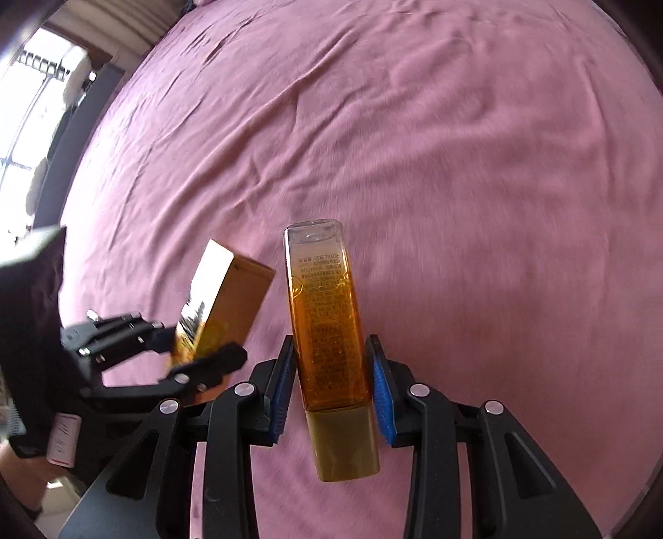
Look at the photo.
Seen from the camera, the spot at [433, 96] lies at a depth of 17.1cm.
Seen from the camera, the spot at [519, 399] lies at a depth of 12.9cm.
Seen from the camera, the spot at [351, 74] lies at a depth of 20.2cm.
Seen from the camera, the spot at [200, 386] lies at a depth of 10.5cm.
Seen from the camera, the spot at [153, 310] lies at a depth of 25.6cm.
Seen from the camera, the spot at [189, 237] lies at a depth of 24.3cm.
